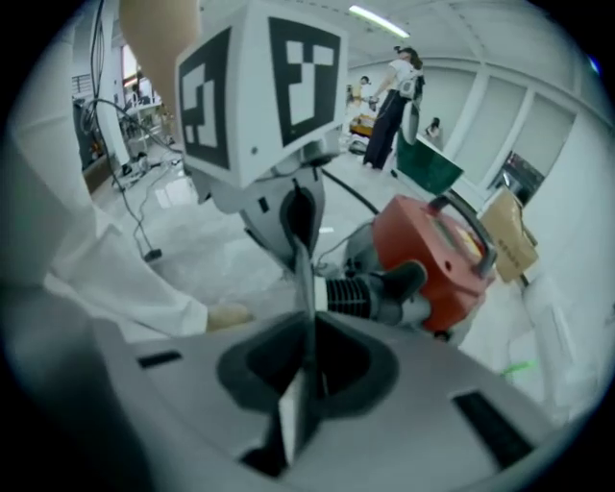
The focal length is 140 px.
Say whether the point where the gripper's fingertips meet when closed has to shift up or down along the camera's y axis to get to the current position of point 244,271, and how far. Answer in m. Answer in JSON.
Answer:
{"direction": "down", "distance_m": 0.060}

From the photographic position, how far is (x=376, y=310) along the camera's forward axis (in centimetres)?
12.7

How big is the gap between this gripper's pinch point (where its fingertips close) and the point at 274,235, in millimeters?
64

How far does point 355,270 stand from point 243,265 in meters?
0.465

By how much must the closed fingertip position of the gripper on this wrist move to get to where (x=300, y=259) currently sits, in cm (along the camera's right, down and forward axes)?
(-0.4, -3.4, 4.5)

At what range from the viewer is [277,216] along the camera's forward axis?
0.116 meters

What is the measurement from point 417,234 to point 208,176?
193mm

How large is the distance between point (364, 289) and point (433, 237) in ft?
0.349

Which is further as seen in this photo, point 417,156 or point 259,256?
point 417,156

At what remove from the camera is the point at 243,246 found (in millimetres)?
595

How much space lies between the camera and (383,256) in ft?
0.577

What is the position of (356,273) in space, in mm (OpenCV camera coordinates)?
(74, 50, 224)

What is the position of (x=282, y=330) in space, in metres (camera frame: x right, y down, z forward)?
(-0.016, 0.052, 0.077)

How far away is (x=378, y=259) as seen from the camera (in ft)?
0.613

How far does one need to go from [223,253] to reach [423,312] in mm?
658

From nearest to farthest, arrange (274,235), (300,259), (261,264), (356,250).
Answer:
1. (274,235)
2. (300,259)
3. (356,250)
4. (261,264)

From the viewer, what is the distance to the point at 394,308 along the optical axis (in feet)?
0.425

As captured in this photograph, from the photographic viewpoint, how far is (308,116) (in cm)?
6.5

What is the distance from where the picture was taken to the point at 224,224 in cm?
65.8

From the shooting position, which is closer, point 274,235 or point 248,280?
point 274,235

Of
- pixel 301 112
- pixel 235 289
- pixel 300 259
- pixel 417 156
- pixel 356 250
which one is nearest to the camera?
pixel 301 112

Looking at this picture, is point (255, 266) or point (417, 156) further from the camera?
point (417, 156)

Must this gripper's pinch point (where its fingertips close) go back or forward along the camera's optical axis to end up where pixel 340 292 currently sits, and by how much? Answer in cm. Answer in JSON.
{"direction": "forward", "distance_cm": 3.2}

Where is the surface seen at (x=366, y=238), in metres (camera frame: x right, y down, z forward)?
(0.089, -0.005, 0.222)

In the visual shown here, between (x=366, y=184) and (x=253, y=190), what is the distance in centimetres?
141.2

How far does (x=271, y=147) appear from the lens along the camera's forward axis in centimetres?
6.1

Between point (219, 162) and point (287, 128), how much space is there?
3.8cm
